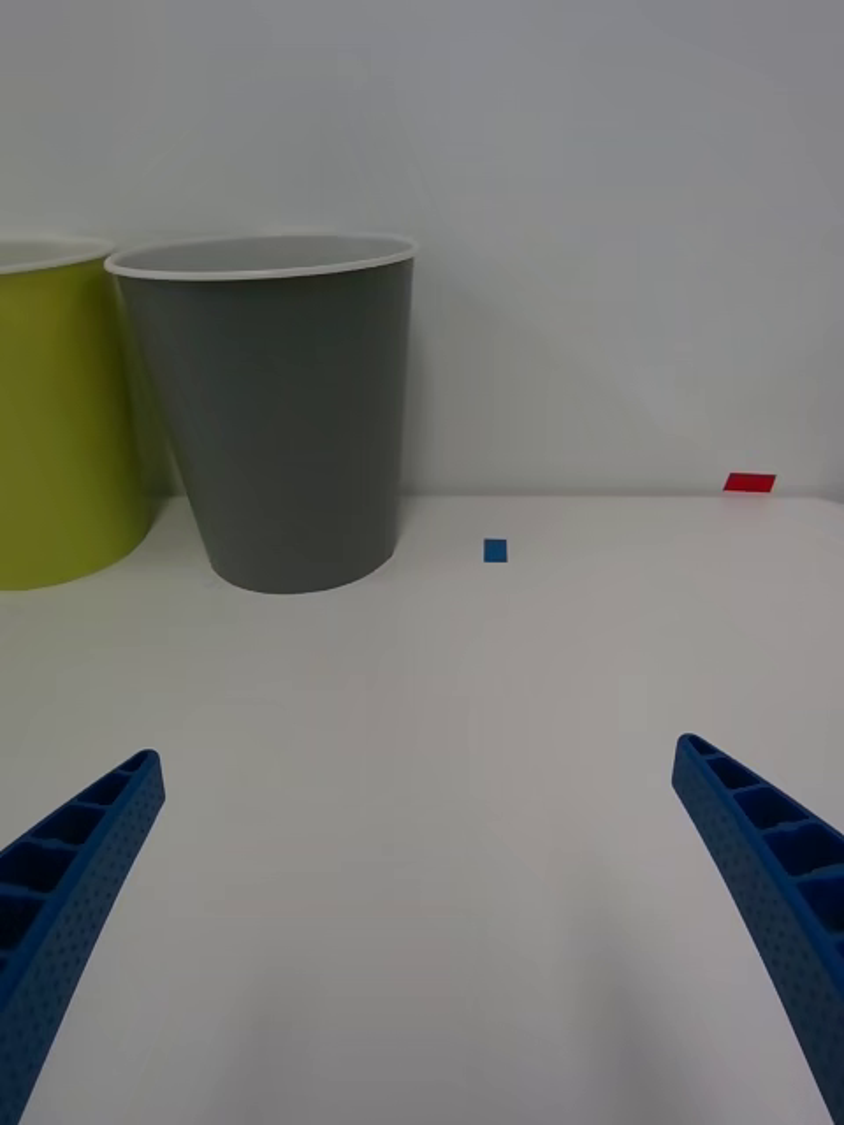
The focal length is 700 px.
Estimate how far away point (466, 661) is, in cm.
44.7
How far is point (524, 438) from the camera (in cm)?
62.9
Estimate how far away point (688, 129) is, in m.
0.50
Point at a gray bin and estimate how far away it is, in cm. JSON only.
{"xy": [292, 424], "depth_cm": 43.7}
